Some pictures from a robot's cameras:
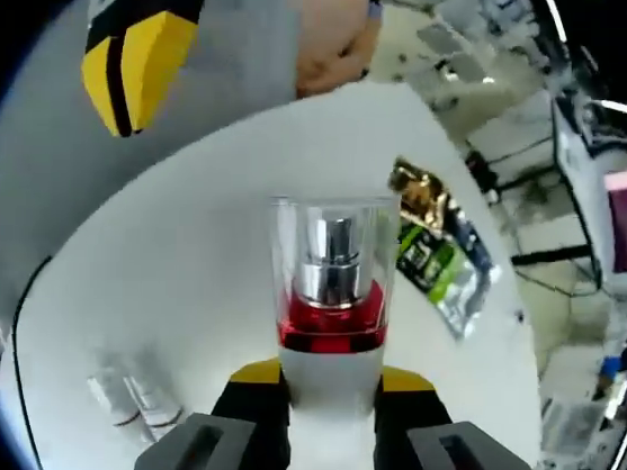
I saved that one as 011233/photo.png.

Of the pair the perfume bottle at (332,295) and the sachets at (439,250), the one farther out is the sachets.
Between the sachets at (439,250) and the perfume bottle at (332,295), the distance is 18 cm.
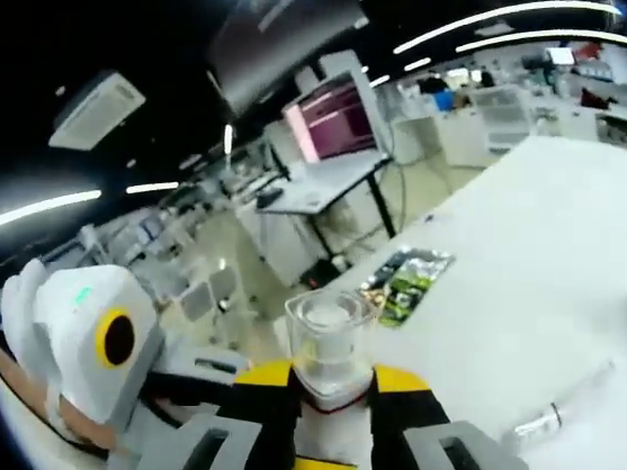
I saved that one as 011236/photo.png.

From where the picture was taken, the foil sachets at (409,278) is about 33 cm away.
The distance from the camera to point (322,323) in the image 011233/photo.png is 7 cm.
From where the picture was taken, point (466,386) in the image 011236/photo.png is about 16 cm away.
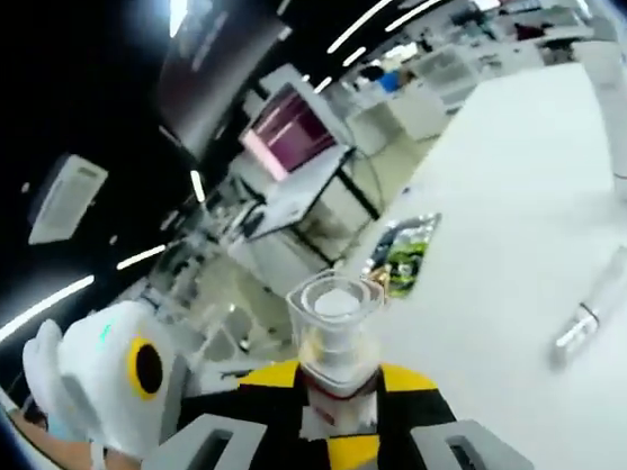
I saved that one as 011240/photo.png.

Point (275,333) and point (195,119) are 162 cm apart.
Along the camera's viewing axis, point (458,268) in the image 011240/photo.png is 25 cm out.
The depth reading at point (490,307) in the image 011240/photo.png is 18 cm.
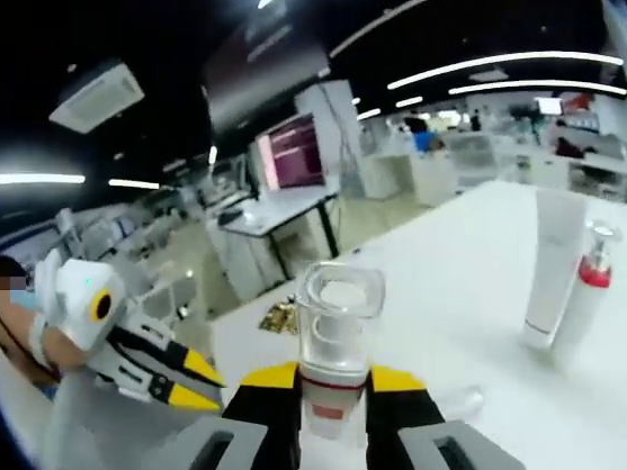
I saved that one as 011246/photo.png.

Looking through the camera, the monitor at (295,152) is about 68 cm away.
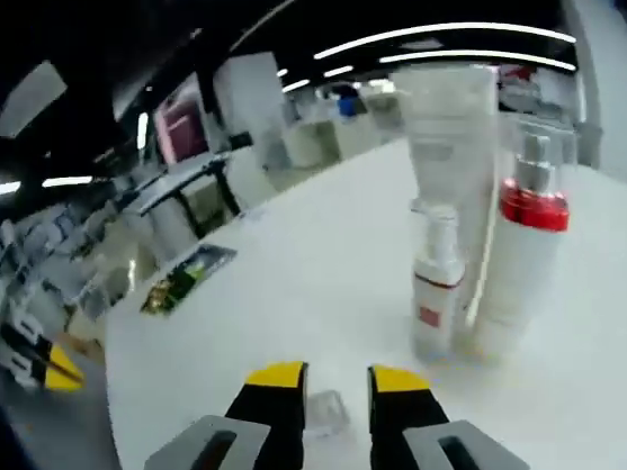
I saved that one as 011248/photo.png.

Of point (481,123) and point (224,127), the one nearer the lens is point (481,123).
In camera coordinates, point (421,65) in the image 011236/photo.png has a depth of 361 cm.
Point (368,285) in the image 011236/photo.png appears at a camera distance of 37 cm.
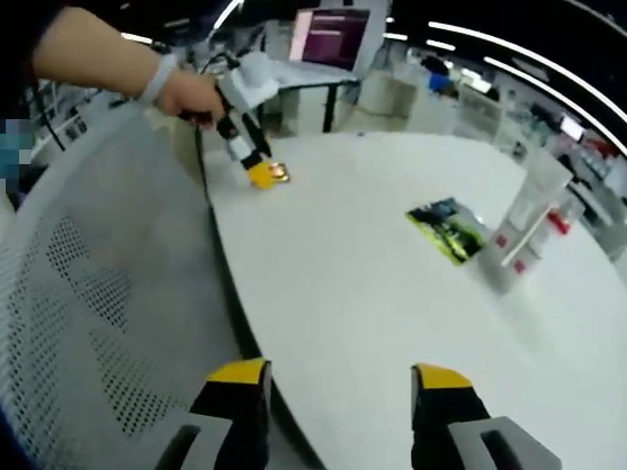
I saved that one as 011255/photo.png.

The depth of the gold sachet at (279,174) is 38 cm.
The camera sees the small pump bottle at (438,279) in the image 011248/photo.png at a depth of 11 cm.
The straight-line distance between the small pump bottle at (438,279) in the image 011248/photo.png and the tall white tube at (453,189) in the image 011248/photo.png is 5 cm.
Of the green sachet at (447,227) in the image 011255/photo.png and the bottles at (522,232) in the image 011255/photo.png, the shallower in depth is the bottles.
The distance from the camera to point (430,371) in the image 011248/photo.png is 14 cm.
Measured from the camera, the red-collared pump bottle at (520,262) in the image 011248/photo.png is 8 cm away.
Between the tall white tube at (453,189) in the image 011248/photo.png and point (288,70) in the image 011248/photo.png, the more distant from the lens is point (288,70) in the image 011248/photo.png.
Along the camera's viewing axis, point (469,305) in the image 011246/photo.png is 28 cm out.
